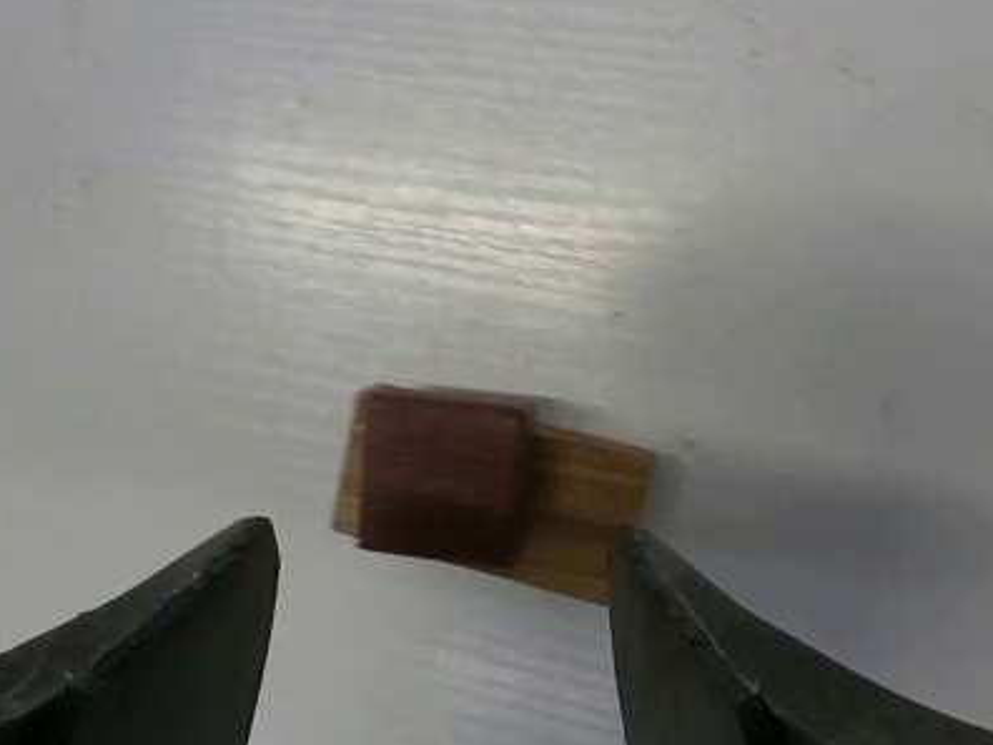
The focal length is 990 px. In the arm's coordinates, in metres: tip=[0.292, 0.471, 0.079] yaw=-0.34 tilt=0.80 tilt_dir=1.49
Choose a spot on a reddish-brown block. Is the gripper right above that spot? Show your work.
Reddish-brown block: pixel (445, 485)
Going straight down, the gripper lands at: (494, 504)
Gap right in the image: about -0.010 m
Gap up in the image: about 0.003 m
Image right, in the arm's axes = (cos(yaw), sin(yaw)) = (cos(-0.34), sin(-0.34)) = (0.943, -0.333)
Image up, in the arm's axes = (-sin(yaw), cos(yaw)) = (0.333, 0.943)
Move = gap right * image right + gap up * image up = -0.010 * (0.943, -0.333) + 0.003 * (0.333, 0.943) = (-0.008, 0.006) m
New position = tip + move = (0.292, 0.471) + (-0.008, 0.006) = (0.284, 0.477) m
Distance to move = sqrt((-0.008)^2 + 0.006^2) = 0.010 m
Lined up (within 0.02 m)? 0.010 < 0.02, so yes
